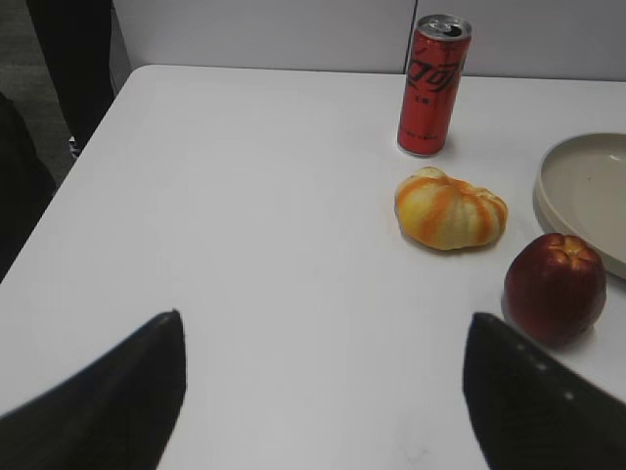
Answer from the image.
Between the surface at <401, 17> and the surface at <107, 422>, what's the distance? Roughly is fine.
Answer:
628 mm.
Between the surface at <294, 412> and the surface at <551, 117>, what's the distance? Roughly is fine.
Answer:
472 mm.
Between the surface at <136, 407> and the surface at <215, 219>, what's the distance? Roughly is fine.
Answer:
377 mm.
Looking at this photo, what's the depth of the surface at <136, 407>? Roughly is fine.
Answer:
92 mm.
